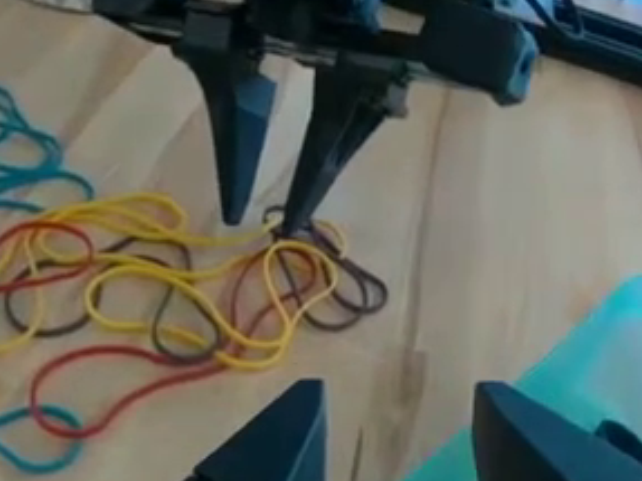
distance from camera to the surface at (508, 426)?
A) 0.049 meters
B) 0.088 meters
B
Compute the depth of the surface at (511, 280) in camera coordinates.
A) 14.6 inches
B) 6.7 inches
A
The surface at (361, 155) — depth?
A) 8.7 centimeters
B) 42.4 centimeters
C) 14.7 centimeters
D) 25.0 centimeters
B
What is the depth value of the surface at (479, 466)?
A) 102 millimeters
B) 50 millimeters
A
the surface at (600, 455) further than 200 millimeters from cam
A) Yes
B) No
B
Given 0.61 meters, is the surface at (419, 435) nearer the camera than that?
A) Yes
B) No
A
